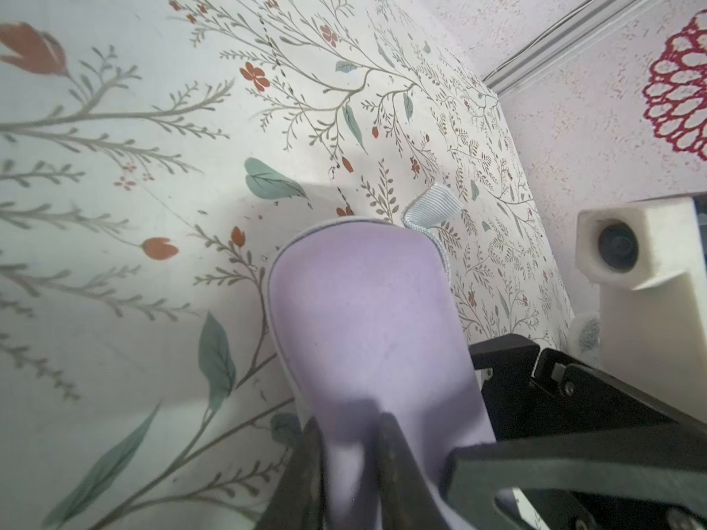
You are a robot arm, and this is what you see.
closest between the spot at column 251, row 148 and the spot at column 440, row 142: spot at column 251, row 148
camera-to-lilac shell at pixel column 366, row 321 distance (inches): 3.7
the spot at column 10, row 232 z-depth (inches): 2.8
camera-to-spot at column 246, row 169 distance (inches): 4.6
